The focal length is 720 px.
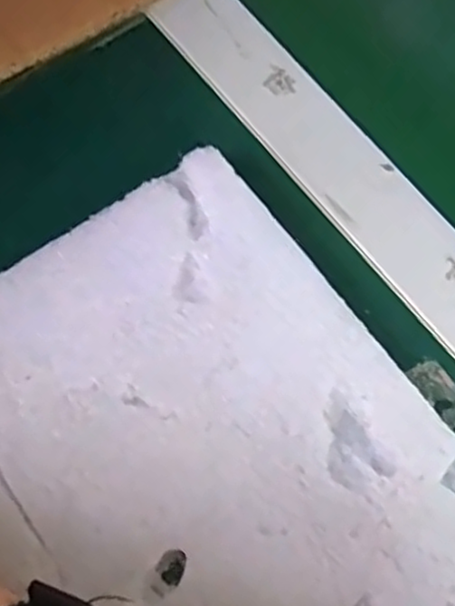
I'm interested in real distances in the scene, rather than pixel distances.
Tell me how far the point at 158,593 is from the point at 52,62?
0.816 feet

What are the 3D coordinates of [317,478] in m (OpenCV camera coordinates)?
(0.034, 0.066, 0.263)

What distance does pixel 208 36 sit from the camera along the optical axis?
370 mm

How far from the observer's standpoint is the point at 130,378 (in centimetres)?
28.6

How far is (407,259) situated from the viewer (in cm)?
31.0

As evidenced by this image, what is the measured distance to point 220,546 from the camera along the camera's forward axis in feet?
0.84

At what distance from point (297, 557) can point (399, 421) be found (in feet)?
0.21

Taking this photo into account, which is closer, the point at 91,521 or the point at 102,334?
the point at 91,521

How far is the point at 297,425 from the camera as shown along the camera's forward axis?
27.3 centimetres

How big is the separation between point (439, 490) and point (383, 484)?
2.1 centimetres

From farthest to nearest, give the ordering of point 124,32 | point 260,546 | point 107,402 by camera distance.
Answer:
point 124,32, point 107,402, point 260,546

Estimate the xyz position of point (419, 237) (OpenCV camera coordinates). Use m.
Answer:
(0.085, -0.028, 0.314)

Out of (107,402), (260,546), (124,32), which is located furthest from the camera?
(124,32)

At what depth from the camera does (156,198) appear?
0.32 m

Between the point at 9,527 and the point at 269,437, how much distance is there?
9.9 centimetres

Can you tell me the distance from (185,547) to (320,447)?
2.46 inches

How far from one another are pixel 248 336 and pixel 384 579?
10.8 cm

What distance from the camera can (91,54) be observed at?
0.37m

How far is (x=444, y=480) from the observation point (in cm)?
26.0

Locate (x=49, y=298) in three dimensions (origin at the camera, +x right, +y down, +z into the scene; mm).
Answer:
(-71, -1, 304)

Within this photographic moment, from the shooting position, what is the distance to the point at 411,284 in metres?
0.31

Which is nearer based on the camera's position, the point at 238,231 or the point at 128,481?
the point at 128,481

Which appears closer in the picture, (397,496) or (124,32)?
(397,496)
